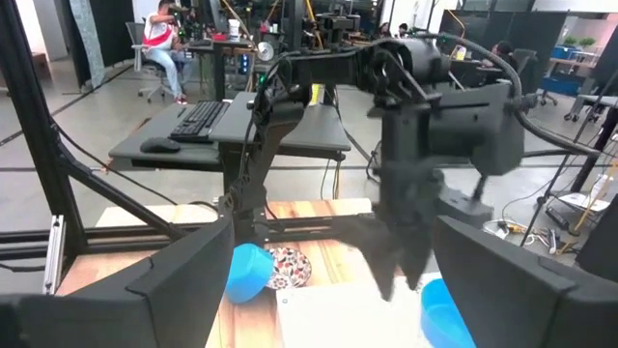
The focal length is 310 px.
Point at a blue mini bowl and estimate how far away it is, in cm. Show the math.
Position in the image: (252, 267)
Edges: (244, 301), (257, 247)
Size in the image = √((257 − 244)² + (301 − 247)²) = 56 px
Real size ≈ 10.3 cm
Depth = focal length × real size / size in the image = 310 × 10.3 / 56 = 57.0 cm
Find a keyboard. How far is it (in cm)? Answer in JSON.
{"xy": [191, 130], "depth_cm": 113.1}
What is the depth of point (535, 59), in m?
4.875
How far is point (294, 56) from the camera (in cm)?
44.8
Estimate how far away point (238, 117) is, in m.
1.150
